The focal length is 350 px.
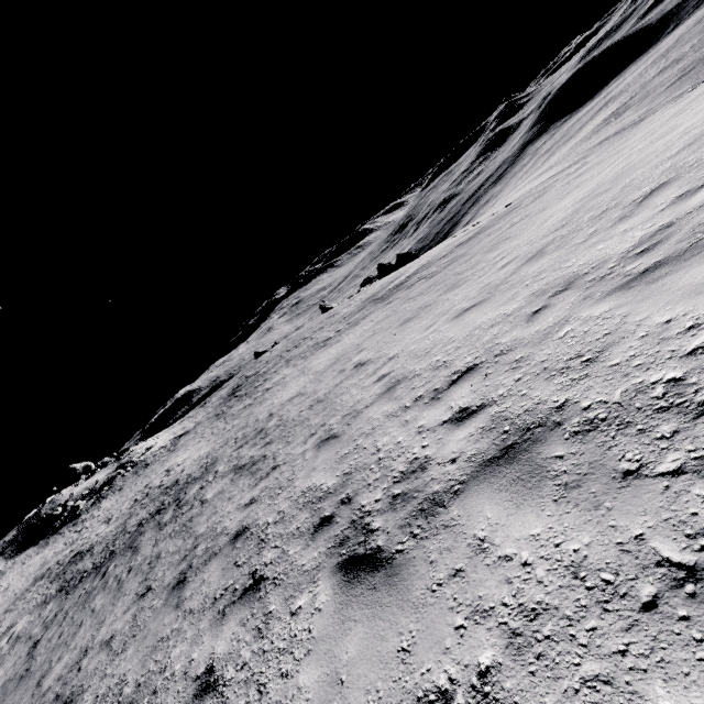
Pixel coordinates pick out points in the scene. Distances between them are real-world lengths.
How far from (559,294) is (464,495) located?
3.41m

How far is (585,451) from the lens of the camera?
2396 mm

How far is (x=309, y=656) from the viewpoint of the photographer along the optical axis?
9.59ft

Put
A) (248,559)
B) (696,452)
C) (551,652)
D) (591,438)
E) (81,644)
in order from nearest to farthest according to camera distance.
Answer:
(551,652)
(696,452)
(591,438)
(248,559)
(81,644)

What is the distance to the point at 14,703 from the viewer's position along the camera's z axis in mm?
9102

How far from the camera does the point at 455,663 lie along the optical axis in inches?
77.2

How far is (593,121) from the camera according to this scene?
255 ft

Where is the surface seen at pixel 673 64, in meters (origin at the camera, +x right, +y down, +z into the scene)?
(56.44, -50.46, 61.75)

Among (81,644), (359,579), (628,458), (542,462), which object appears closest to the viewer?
(628,458)

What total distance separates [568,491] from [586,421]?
0.60m

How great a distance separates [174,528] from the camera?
11.8 m

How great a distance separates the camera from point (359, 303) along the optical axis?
28875 millimetres

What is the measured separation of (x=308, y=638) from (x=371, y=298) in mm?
23949

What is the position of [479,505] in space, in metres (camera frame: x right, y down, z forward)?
(1.01, 1.22, 2.79)

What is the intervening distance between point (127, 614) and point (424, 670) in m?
9.31

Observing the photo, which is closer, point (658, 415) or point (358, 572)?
point (658, 415)

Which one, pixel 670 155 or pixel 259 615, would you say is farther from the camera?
pixel 670 155

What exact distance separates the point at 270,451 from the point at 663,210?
403 inches

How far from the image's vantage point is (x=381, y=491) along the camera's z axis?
4184 millimetres

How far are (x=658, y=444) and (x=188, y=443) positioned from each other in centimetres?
3564

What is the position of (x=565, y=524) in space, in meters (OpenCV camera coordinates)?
(1.28, 1.03, 2.11)

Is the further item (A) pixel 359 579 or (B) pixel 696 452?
(A) pixel 359 579

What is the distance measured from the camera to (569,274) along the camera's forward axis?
5242 millimetres
